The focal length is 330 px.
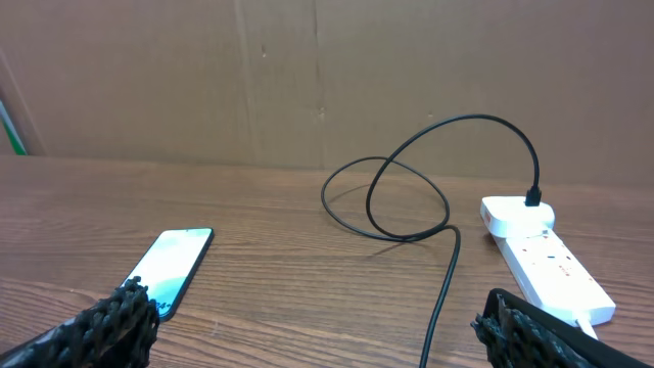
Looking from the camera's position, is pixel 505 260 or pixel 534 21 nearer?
pixel 505 260

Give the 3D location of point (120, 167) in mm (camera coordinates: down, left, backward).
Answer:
(-35, 457, -739)

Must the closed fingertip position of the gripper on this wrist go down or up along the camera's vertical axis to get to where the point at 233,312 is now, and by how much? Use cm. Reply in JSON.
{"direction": "down", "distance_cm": 9.7}

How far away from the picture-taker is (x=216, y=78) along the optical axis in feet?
2.094

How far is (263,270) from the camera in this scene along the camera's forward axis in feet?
1.286

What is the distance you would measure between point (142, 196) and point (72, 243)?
0.144m

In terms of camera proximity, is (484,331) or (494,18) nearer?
(484,331)

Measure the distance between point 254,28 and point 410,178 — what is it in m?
0.379

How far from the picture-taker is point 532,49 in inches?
18.98

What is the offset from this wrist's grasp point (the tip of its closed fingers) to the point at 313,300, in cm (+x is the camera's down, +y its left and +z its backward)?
(8.7, 1.1, -25.0)

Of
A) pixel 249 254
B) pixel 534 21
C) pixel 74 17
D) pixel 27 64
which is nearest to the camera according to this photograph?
pixel 249 254

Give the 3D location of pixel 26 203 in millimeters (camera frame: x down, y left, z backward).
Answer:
(38, 536, -591)

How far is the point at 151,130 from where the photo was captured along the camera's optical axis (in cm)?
74.1

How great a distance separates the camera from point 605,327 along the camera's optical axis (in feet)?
0.960

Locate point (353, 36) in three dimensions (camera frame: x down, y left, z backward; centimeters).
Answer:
(-23.9, -4.7, -54.0)

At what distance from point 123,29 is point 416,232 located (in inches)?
26.50

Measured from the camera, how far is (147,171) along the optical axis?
2.306ft

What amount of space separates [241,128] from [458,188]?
424mm

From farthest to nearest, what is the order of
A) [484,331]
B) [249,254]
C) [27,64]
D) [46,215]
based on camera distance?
[27,64], [46,215], [249,254], [484,331]

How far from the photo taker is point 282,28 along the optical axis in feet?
1.850

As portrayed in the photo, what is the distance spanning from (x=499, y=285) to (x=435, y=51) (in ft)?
1.173

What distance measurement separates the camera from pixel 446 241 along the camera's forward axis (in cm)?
42.1

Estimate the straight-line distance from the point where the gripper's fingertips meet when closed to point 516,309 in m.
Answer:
0.050

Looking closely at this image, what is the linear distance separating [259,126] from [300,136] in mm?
88

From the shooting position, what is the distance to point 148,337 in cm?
9.1

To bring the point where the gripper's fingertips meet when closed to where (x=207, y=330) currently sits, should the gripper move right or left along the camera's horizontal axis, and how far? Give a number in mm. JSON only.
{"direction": "left", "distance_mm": 111}

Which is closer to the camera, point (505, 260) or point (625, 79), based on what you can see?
point (505, 260)
